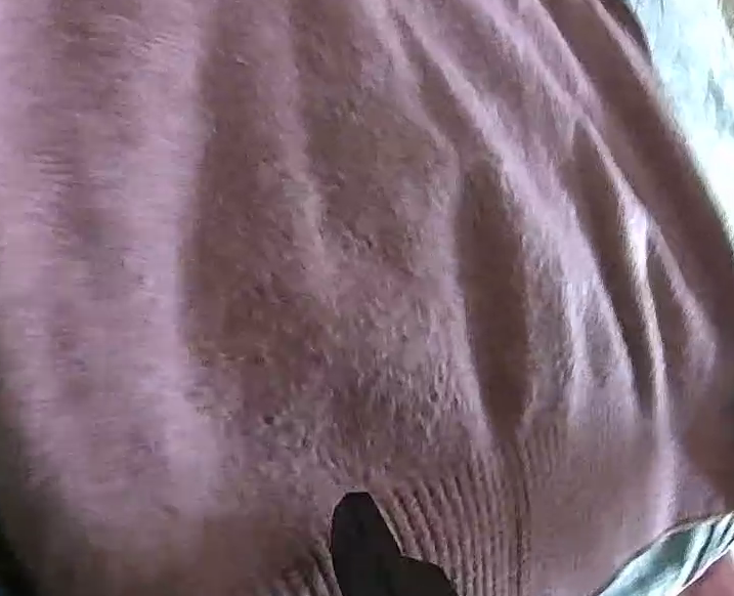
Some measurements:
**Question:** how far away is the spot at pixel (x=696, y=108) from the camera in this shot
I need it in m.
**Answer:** 0.504 m

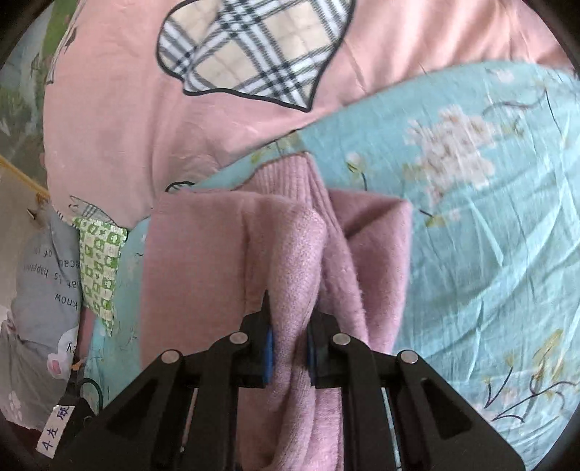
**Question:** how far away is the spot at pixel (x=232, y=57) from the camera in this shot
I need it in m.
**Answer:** 0.152 m

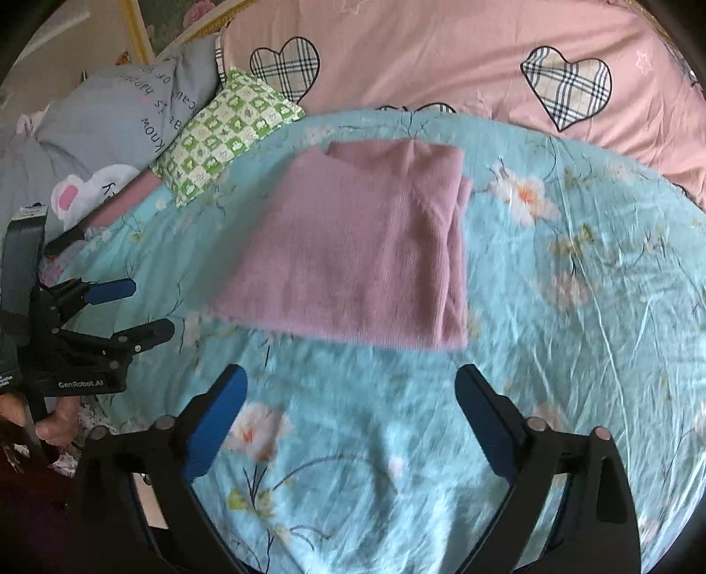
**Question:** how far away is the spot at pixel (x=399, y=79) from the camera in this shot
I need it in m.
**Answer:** 0.413 m

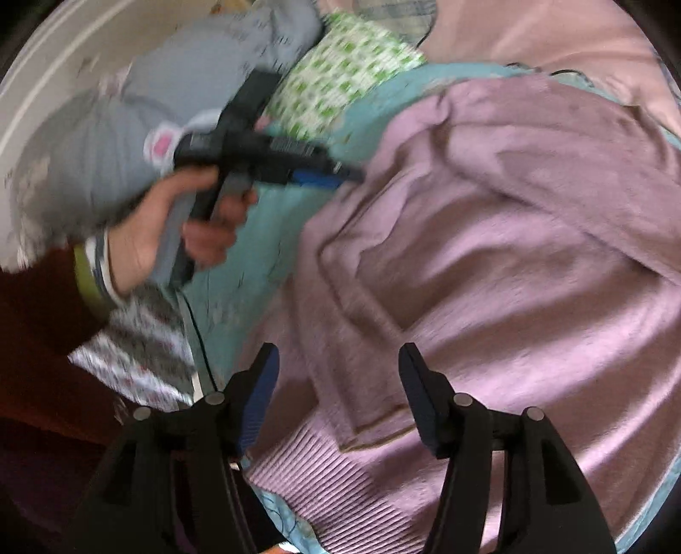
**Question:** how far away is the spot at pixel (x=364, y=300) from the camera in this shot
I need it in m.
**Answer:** 0.168 m

